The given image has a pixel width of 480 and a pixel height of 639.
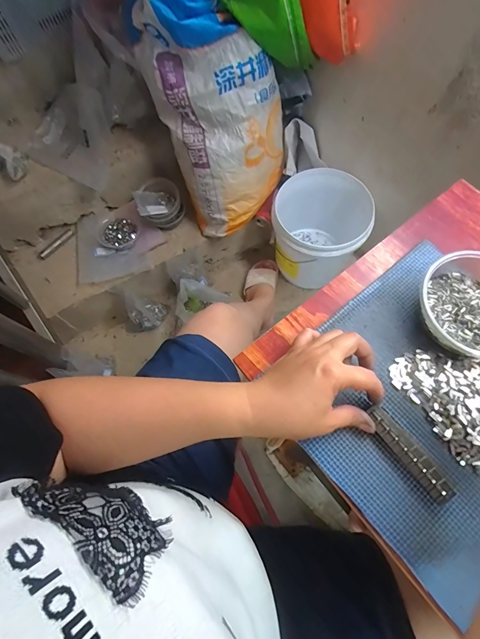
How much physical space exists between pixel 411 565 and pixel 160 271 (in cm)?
90.3

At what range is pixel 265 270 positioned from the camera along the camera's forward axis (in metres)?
1.077

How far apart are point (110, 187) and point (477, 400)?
1030mm

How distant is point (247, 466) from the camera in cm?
92.3

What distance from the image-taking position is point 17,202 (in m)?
0.928

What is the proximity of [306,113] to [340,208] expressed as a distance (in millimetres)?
301

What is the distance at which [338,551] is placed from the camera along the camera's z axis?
0.449 m

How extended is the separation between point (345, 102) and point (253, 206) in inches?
13.55

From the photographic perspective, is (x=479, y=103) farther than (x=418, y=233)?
Yes

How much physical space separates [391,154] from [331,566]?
86.0 centimetres

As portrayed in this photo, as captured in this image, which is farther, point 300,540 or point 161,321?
point 161,321

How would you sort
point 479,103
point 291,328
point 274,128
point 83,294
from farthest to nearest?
point 83,294 > point 274,128 > point 479,103 > point 291,328

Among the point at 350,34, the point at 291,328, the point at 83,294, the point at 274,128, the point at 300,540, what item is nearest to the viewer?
the point at 291,328

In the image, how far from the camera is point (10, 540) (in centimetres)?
17.0

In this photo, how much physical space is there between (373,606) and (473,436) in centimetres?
24.4

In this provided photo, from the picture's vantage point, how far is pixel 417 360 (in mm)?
346

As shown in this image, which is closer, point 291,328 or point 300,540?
point 291,328

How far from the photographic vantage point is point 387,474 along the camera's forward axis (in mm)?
310

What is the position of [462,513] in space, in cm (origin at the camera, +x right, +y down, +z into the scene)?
(20.2, 17.6, 30.0)

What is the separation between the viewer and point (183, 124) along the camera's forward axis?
0.794m

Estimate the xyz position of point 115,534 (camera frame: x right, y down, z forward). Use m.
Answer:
(-0.076, 0.131, 0.202)

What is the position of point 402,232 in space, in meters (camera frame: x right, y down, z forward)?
(0.208, -0.112, 0.423)

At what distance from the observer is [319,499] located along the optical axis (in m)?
0.957
